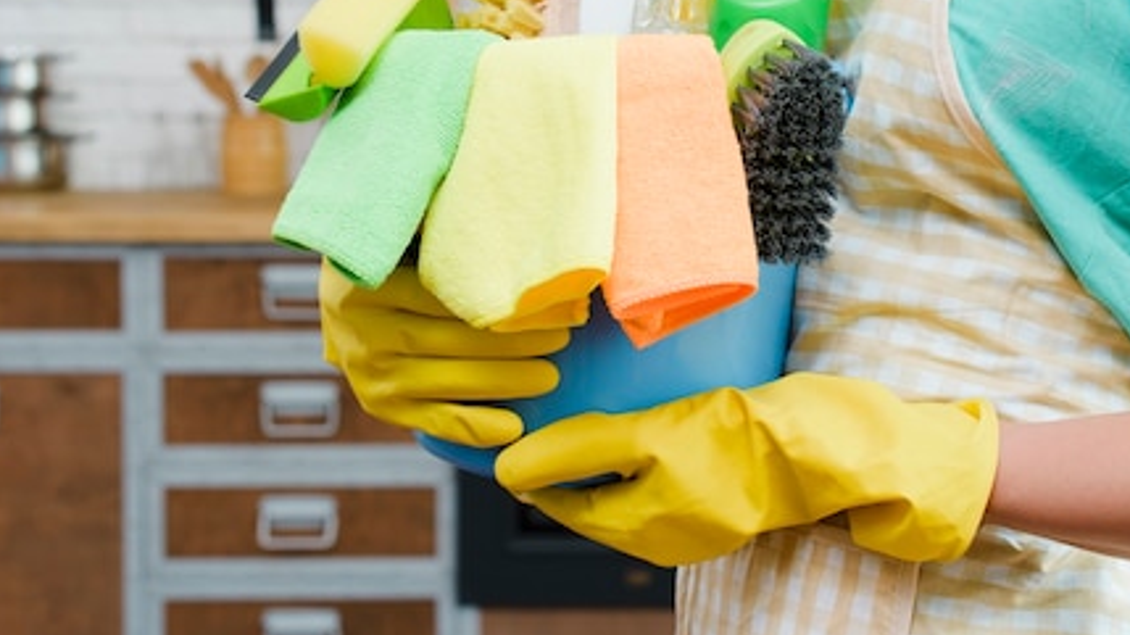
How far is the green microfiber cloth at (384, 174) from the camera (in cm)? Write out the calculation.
Endpoints: (472, 30), (347, 278)
True size ≈ 11.7 cm
Size in the image = √((472 − 347)² + (278 − 30)²) = 278 px
Focal length ≈ 1990 px
Depth = focal length × true size ÷ size in the image = 1990 × 11.7 ÷ 278 = 83.8 cm
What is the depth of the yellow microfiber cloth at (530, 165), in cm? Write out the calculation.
Endpoints: (529, 40), (512, 332)
True size ≈ 12.0 cm
Size in the image = √((529 − 512)² + (332 − 40)²) = 292 px
Depth = focal length × true size ÷ size in the image = 1990 × 12.0 ÷ 292 = 81.8 cm
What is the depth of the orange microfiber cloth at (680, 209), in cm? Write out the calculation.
Endpoints: (650, 33), (650, 345)
True size ≈ 12.8 cm
Size in the image = 345 − 33 = 312 px
Depth = focal length × true size ÷ size in the image = 1990 × 12.8 ÷ 312 = 81.6 cm
